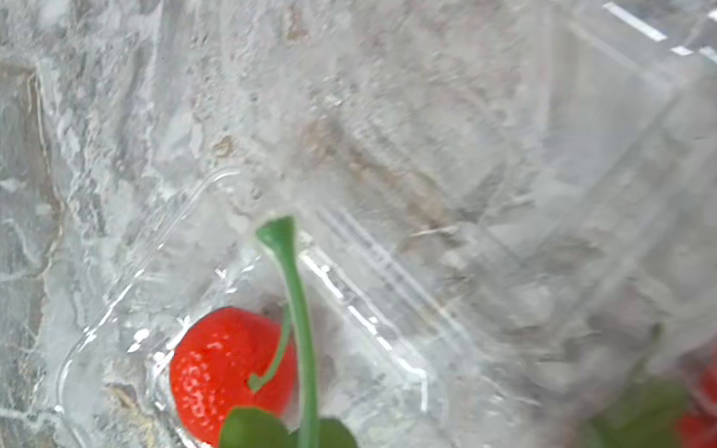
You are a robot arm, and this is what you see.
Distance from camera to point x=280, y=204 minus distance to point x=688, y=333: what is it? Reply in plain English.
Answer: 0.04 meters, approximately.
Estimate how far from the lens the single strawberry at pixel x=223, y=366 is. Reply in plain English.
Answer: Roughly 0.17 meters from the viewpoint.
How far do you reckon point x=158, y=227 is from the single strawberry at pixel x=223, y=366? Reply in plain English.
Answer: Around 0.07 meters.
Let me check the distance from point x=449, y=29 to point x=688, y=333. Reply in plain English.
Answer: It comes to 0.11 meters.
From where this photo was taken, how far away is point x=158, y=227? Reply in plain English.
Answer: Approximately 0.22 meters.
What's the depth of point x=120, y=226 in this frame? Reply in plain English.
Answer: Depth: 0.23 meters.
Estimate how far point x=120, y=226 lies from point x=653, y=217 in the physical scene. Reply in plain English.
Answer: Approximately 0.18 meters.
Point x=653, y=217 is how far from the camera? Reply in plain English.
Answer: The depth is 0.18 meters.
